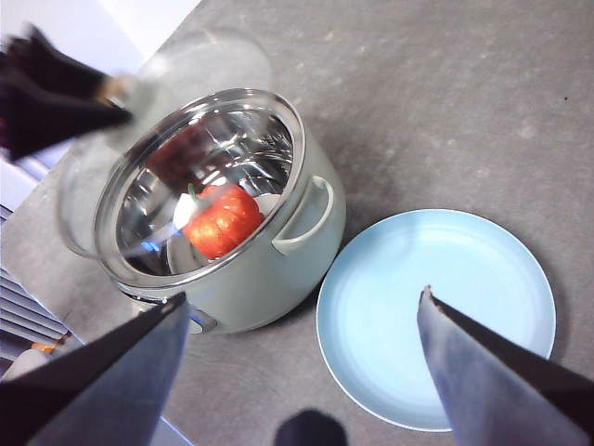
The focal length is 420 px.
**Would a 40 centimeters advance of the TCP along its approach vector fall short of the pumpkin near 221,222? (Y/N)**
N

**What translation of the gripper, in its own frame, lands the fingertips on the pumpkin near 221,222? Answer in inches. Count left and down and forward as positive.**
3.2, 3.0, 10.6

